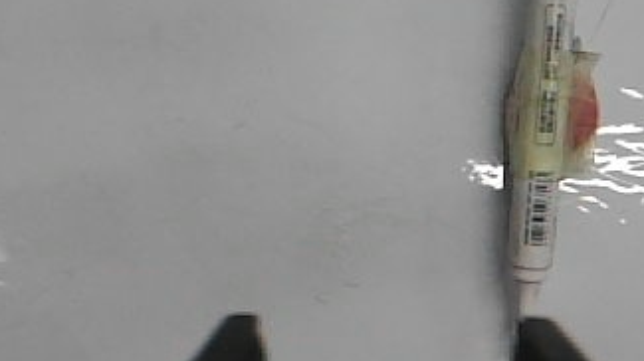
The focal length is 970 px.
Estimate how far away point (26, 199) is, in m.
0.328
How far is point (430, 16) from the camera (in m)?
0.326
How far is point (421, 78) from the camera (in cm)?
32.7
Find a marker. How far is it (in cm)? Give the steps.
Position in the image: (537, 106)
Endpoints: (507, 112), (568, 116)
Size in the image = sqrt((568 - 507)^2 + (116 - 112)^2) = 61 px
True size: about 2.0 cm
Depth = focal length * true size / size in the image = 970 * 2.0 / 61 = 31.8 cm
